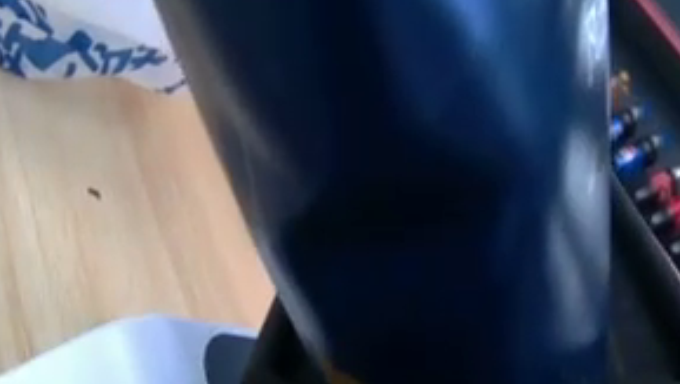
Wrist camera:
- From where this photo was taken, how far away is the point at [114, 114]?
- The depth is 31.5 cm.
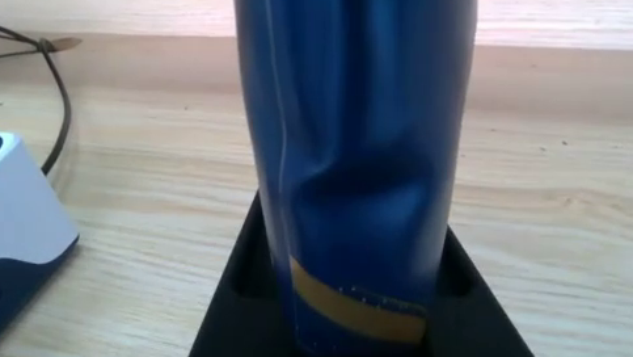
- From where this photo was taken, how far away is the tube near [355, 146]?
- The depth is 5.2 cm.
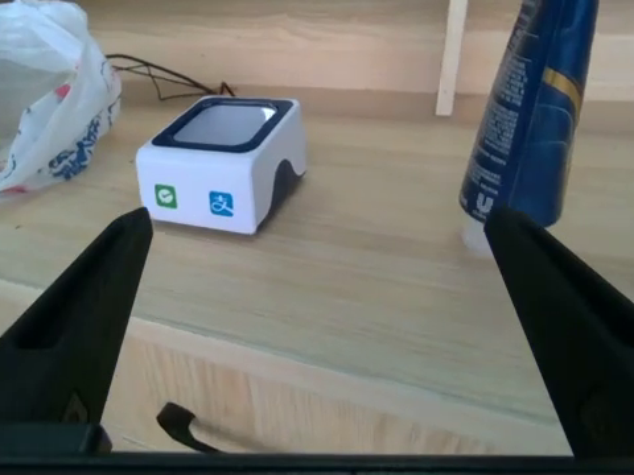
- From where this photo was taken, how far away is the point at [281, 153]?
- The depth is 32.3 cm.
